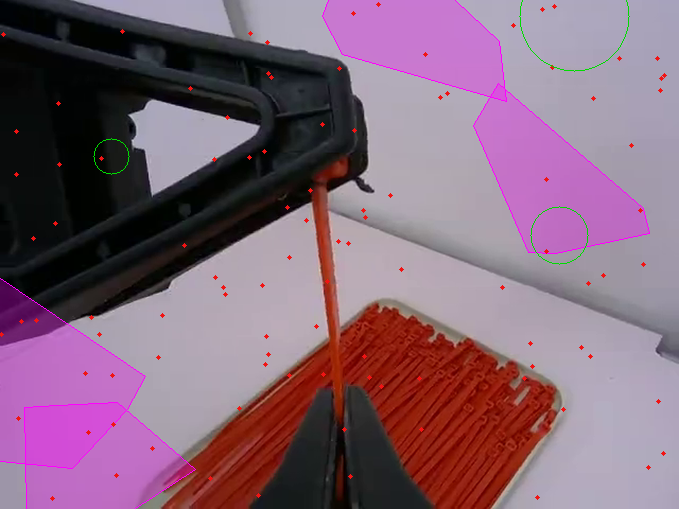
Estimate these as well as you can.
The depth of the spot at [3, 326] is 6.6cm.
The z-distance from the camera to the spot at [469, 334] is 50.7cm.
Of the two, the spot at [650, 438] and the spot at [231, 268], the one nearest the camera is the spot at [650, 438].
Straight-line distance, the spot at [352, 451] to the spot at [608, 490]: 39.3cm.
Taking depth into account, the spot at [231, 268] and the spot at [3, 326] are 67.6cm apart.
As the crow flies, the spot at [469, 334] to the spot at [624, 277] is 18.7cm.
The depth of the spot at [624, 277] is 47.5cm.
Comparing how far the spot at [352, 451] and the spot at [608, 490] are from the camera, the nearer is the spot at [352, 451].
